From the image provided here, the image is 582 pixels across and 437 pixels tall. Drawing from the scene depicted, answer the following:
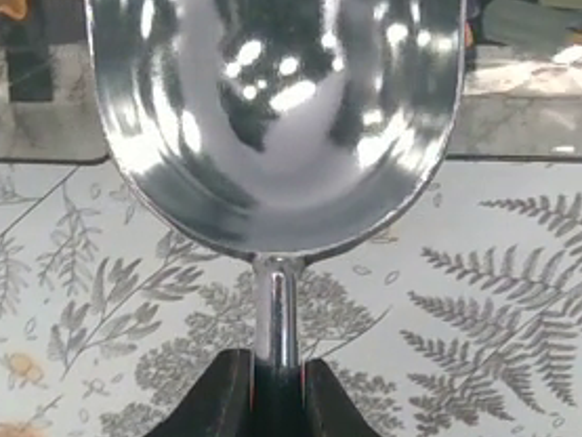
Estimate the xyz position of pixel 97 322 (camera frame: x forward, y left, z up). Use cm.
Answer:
(35.2, 8.3, -4.5)

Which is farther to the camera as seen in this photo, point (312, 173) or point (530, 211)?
point (530, 211)

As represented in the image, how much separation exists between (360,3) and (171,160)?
3.8 cm

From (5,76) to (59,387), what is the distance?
142mm

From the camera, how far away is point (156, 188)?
0.132 m

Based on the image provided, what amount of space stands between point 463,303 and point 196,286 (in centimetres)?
10.7

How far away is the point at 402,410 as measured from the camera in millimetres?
346

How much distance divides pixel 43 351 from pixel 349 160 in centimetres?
26.9

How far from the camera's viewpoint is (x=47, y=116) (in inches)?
12.47

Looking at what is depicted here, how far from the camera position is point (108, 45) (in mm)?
128

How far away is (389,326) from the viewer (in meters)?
0.331

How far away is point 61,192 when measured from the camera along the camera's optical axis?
329 millimetres

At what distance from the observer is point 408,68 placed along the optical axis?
0.128 m

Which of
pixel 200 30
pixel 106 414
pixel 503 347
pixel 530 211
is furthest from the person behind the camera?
pixel 106 414

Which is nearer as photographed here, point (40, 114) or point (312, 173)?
point (312, 173)

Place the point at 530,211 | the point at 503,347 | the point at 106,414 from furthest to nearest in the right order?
the point at 106,414 → the point at 503,347 → the point at 530,211

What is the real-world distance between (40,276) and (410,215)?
0.157m

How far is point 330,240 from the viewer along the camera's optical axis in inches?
5.24

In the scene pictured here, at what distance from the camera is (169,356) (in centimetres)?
35.3

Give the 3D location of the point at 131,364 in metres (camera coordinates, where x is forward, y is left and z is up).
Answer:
(0.357, 0.070, -0.064)

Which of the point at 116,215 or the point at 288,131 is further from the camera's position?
the point at 116,215

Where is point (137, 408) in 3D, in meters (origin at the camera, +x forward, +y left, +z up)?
(0.367, 0.069, -0.086)

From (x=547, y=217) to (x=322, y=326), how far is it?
9.8cm
